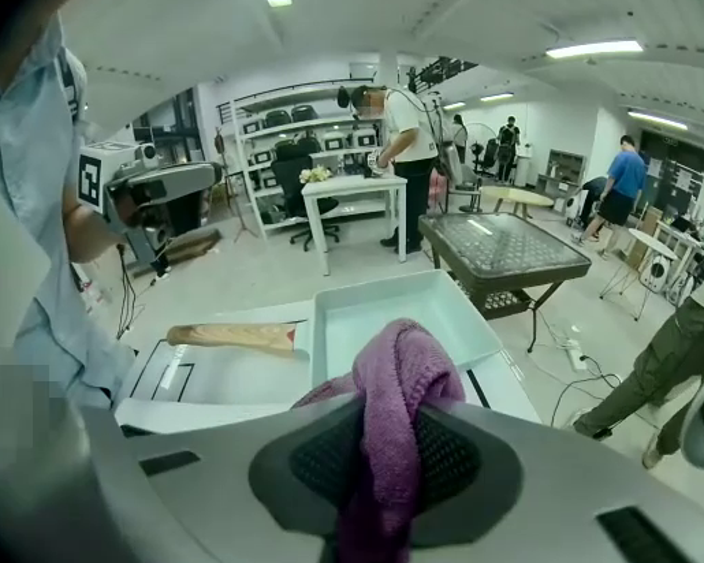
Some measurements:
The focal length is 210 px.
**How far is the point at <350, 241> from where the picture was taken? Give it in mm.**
Maybe 2549 millimetres.

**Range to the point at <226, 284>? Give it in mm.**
Its depth is about 2182 millimetres.

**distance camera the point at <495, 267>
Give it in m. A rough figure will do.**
The depth is 0.58 metres.

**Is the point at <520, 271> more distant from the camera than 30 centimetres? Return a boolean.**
true

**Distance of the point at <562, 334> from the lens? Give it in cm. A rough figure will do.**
The depth is 94 centimetres.

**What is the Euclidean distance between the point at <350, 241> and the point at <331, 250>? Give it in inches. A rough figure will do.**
My estimate is 12 inches.

